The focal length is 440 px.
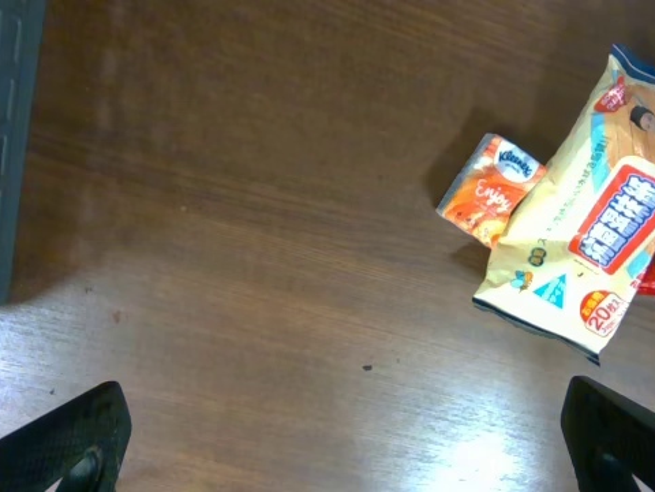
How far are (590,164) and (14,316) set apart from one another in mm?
471

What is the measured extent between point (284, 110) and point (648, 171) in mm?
271

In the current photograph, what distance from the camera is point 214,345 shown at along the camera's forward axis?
0.384 meters

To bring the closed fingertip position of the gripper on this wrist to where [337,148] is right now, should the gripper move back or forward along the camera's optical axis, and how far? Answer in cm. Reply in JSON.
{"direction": "forward", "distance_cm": 25.7}

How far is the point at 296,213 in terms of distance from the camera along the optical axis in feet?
1.189

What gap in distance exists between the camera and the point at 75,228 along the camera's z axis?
36.1 cm

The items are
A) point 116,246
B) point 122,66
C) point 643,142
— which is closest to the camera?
point 643,142

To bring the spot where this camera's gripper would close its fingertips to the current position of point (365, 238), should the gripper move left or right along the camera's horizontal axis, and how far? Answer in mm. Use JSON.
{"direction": "right", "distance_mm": 28}

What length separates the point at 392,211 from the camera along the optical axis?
0.363 metres

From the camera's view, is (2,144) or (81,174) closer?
(2,144)

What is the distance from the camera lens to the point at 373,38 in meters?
0.337

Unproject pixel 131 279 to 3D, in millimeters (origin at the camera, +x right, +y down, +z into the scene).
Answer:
(-160, 27, 371)

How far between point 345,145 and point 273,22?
105mm

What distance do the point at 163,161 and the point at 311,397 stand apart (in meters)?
0.235

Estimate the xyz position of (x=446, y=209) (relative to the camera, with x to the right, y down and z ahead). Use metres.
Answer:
(0.094, -0.028, 0.344)

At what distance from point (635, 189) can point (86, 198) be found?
41.6 centimetres

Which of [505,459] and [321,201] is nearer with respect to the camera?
[321,201]

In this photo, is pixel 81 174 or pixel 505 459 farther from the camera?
pixel 505 459

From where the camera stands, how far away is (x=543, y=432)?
0.409 metres

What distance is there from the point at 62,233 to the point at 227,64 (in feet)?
0.613

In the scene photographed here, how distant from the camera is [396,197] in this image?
36.1cm

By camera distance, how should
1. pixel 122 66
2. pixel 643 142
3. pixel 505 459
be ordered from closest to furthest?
pixel 643 142 < pixel 122 66 < pixel 505 459

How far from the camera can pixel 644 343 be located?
393mm

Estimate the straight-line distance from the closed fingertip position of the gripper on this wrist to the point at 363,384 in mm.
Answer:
314

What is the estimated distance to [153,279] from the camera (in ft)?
1.217

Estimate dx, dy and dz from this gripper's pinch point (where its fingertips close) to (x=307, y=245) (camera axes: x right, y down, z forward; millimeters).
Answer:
(-20, -35, 273)

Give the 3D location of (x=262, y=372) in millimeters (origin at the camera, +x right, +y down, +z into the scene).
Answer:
(-56, 110, 390)
